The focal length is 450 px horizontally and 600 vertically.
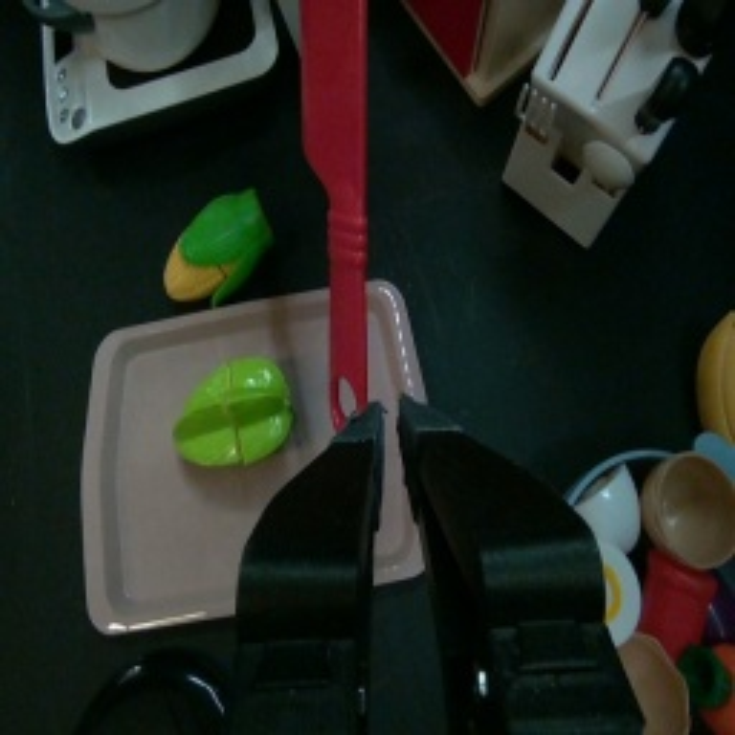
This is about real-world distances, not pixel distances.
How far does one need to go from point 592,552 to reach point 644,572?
20.3cm

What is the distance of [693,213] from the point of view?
11.81 inches

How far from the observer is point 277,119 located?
32.6cm

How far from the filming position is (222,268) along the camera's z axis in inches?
10.72

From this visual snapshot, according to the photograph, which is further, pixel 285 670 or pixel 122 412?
pixel 122 412

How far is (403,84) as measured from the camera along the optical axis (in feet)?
1.089

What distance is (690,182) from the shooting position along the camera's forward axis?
0.306 meters

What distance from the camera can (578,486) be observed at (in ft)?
0.713

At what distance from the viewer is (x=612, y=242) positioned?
0.295 metres

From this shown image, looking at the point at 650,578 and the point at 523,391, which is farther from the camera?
the point at 523,391

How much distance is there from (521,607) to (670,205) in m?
0.312

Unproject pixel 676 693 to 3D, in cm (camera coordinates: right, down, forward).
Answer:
(13.7, 11.0, 20.0)

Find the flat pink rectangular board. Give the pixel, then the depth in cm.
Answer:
[130,546], 25.4 cm

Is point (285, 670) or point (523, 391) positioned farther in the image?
point (523, 391)

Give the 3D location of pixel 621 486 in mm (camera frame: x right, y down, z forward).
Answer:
(119, 43, 211)

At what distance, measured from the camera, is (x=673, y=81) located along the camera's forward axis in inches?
7.47

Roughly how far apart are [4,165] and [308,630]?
381mm

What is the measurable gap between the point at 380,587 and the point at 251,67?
0.257 metres
